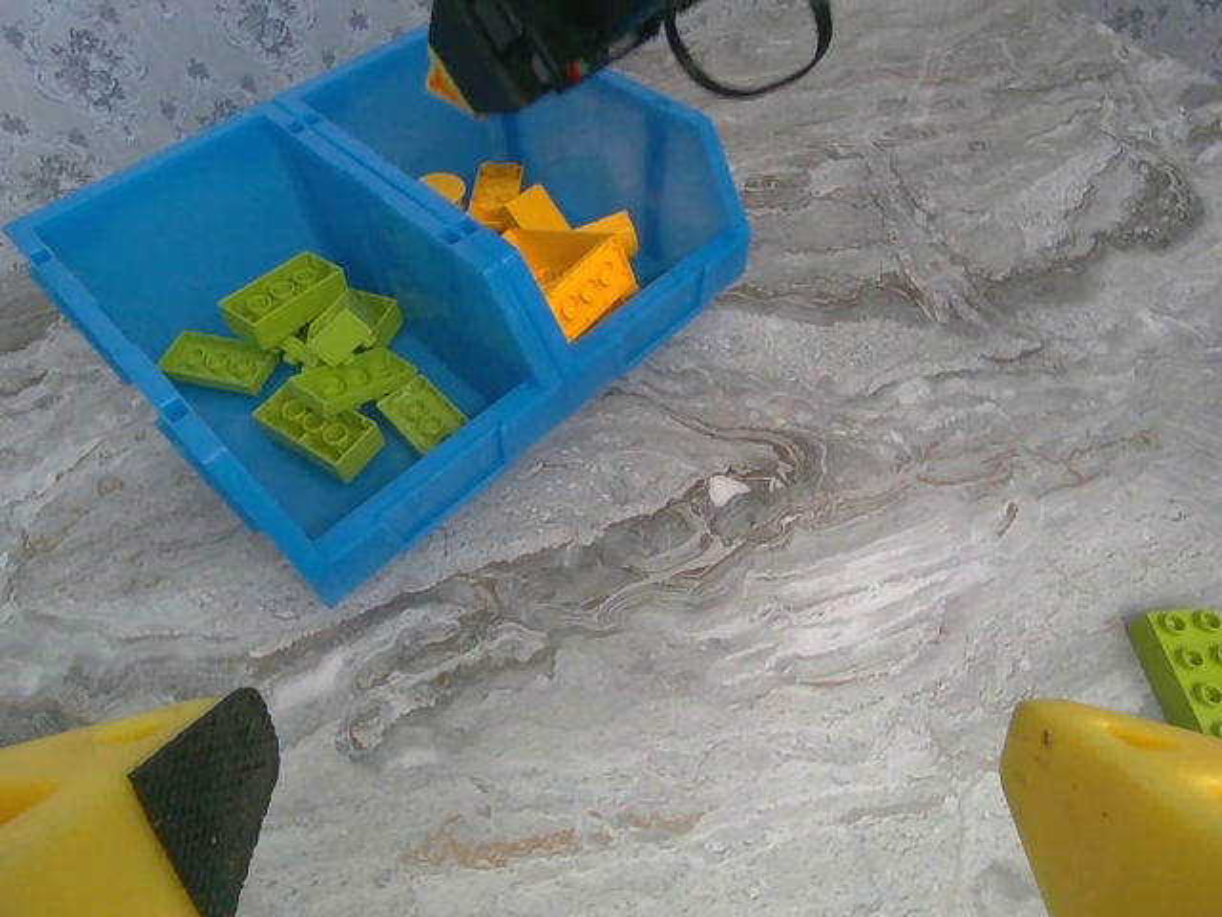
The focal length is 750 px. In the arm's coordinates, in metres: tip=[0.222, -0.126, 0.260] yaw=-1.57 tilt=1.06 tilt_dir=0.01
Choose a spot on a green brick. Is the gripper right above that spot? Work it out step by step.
Green brick: pixel (210, 362)
Going straight down, the gripper lands at: (647, 906)
Error right in the picture ~ -0.254 m
Error up in the picture ~ 0.278 m
Picture right, in the arm's axes = (cos(yaw), sin(yaw)) = (cos(-1.57), sin(-1.57)) = (0.001, -1.000)
Picture up, in the arm's axes = (-sin(yaw), cos(yaw)) = (1.000, 0.001)
Move = error right * picture right + error up * picture up = -0.254 * (0.001, -1.000) + 0.278 * (1.000, 0.001) = (0.278, 0.254) m
Goal = tip + move = (0.222, -0.126) + (0.278, 0.254) = (0.500, 0.128) m
Distance to move = sqrt(0.278**2 + 0.254**2) = 0.377 m
Lined up (within 0.02 m)? 0.377 >= 0.02, so no
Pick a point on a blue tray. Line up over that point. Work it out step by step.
Blue tray: pixel (316, 170)
Going straight down, the gripper lands at: (647, 906)
Error right in the picture ~ -0.176 m
Error up in the picture ~ 0.342 m
Picture right, in the arm's axes = (cos(yaw), sin(yaw)) = (cos(-1.57), sin(-1.57)) = (0.001, -1.000)
Picture up, in the arm's axes = (-sin(yaw), cos(yaw)) = (1.000, 0.001)
Move = error right * picture right + error up * picture up = -0.176 * (0.001, -1.000) + 0.342 * (1.000, 0.001) = (0.342, 0.176) m
Goal = tip + move = (0.222, -0.126) + (0.342, 0.176) = (0.564, 0.050) m
Distance to move = sqrt(0.342**2 + 0.176**2) = 0.385 m
Lined up before moving (within 0.02 m)? 0.385 >= 0.02, so no
